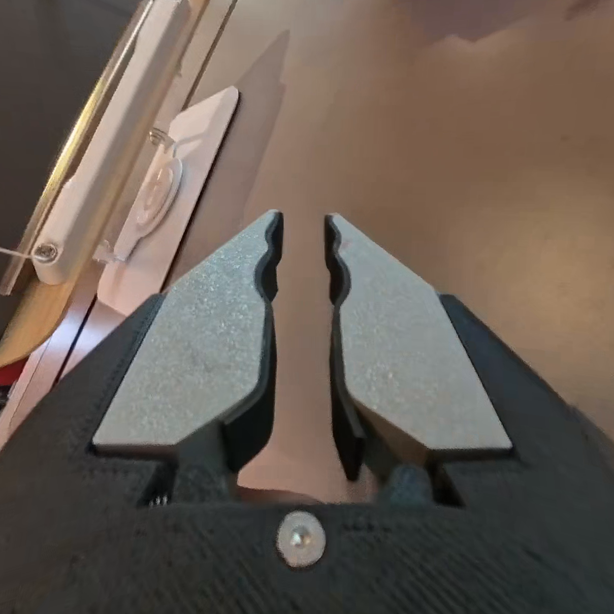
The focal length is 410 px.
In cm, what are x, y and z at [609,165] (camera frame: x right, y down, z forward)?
(9.2, -4.4, 11.9)

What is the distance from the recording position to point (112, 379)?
0.252 feet

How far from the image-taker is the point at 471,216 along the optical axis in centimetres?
14.9

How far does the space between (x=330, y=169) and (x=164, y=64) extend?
14.4 cm

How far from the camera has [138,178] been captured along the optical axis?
1.577ft

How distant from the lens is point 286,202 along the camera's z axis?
0.24 metres

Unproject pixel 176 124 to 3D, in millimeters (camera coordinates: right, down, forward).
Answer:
(-147, -210, 438)

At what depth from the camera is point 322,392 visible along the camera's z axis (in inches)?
6.99

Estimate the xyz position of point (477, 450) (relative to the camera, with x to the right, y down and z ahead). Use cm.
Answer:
(2.7, 2.1, 6.7)

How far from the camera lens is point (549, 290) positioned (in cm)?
12.3

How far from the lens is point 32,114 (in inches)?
9.45

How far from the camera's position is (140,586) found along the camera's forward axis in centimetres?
5.0

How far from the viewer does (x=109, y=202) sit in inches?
9.90
